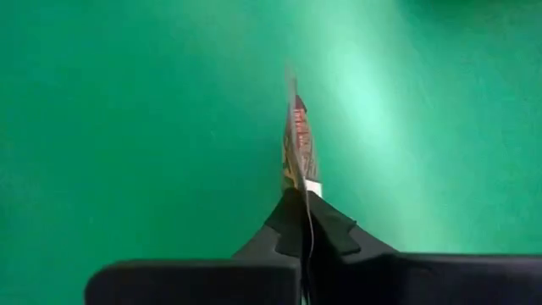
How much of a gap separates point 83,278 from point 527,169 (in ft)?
1.169

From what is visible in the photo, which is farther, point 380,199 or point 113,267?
point 380,199

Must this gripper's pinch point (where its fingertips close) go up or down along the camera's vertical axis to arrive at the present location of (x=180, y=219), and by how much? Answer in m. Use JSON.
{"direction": "down", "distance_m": 0.034}

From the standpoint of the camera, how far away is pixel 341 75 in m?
0.203

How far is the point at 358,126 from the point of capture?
202 mm

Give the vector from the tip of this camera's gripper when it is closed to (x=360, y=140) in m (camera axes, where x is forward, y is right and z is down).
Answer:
(0.093, 0.052, -0.030)

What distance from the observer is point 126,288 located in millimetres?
35

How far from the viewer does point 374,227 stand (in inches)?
7.93

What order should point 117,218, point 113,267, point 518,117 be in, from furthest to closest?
point 117,218, point 518,117, point 113,267

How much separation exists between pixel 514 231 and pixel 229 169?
208mm

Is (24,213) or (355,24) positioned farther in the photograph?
(24,213)

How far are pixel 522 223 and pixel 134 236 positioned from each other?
29.3 cm

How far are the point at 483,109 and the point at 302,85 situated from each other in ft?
0.418

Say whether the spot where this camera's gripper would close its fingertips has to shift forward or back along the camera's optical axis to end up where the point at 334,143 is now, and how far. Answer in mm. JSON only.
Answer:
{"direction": "forward", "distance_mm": 96}

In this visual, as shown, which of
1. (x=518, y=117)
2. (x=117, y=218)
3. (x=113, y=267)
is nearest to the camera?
(x=113, y=267)

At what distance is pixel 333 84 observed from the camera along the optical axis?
0.204 meters

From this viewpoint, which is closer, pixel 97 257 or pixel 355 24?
pixel 355 24

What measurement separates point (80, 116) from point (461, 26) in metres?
0.308

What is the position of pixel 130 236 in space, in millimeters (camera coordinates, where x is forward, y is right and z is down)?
(229, -121, 68)

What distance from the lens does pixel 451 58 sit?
0.631 feet

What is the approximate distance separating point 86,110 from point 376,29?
0.244m

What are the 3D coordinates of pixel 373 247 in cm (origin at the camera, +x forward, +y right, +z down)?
(6.2, 2.2, 2.1)

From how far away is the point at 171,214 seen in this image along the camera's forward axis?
22.4cm

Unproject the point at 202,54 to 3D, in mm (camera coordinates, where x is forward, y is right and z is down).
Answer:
(219, -58, -80)

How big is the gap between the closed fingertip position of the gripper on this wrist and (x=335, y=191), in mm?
102

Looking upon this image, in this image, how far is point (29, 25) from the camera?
0.789 ft

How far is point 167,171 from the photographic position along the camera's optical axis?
0.224 m
